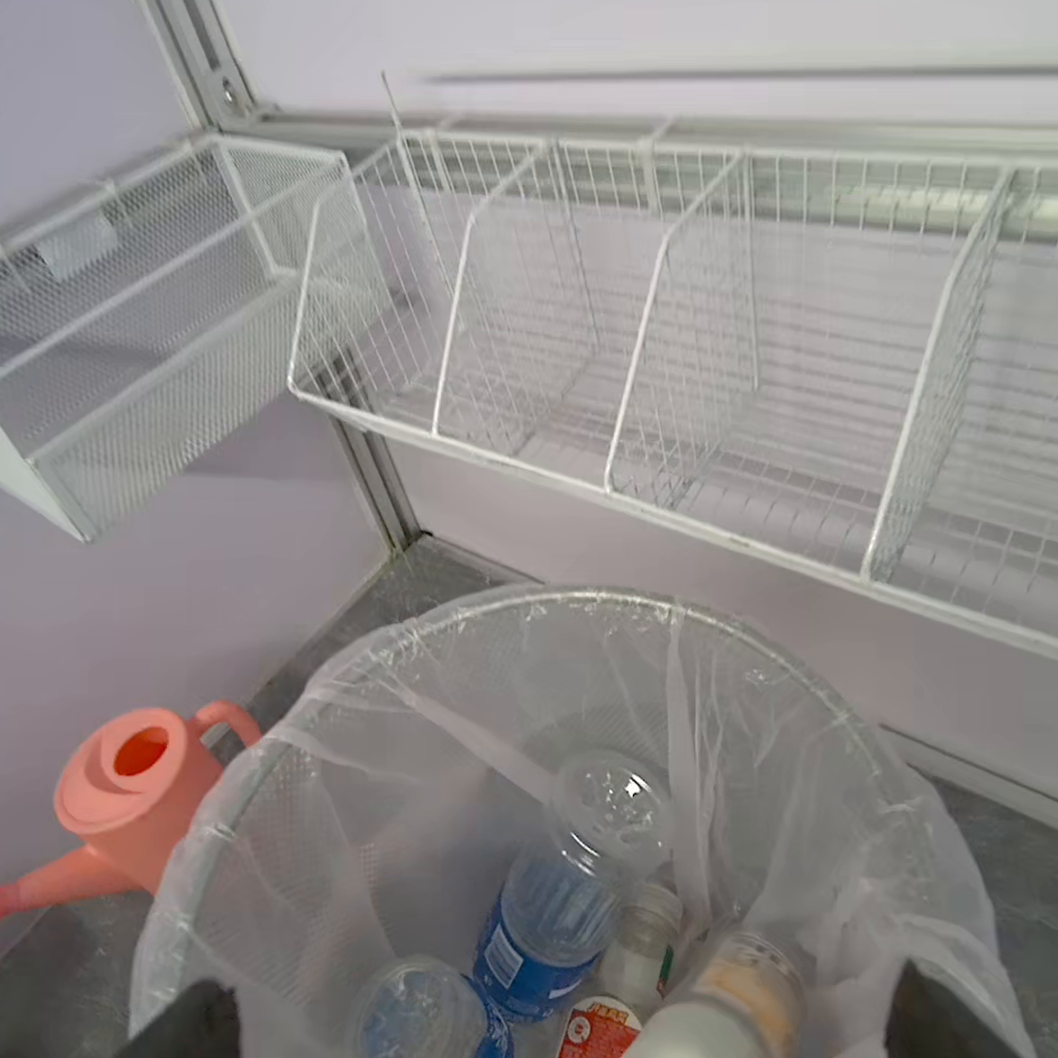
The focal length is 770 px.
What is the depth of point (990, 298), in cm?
34.2
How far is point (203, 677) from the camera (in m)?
0.70
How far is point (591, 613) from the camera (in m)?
0.34
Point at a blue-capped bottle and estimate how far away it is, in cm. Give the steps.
Position in the image: (576, 875)
Edge pixels: (511, 1018), (637, 763)
Size in the image = sqrt((637 - 511)^2 + (1018 - 763)^2) = 284 px
Actual size ≈ 13.9 cm
Distance from the camera = focal length * actual size / size in the image = 770 * 13.9 / 284 = 37.7 cm
